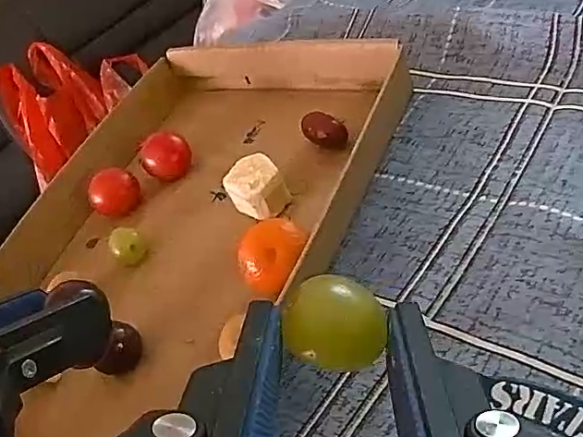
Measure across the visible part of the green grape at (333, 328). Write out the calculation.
True span ≈ 2.1 cm
Edge pixels: (333, 274), (333, 370)
Span in pixels = 370 - 274 = 96 px
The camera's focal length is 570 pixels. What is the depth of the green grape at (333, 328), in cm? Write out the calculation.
Depth = focal length * true span / span in pixels = 570 * 2.1 / 96 = 12.5 cm
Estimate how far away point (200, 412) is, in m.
0.086
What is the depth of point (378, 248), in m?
0.276
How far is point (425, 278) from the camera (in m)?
0.251
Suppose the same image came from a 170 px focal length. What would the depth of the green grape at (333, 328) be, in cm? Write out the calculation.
Depth = focal length * true span / span in pixels = 170 * 2.1 / 96 = 3.7 cm
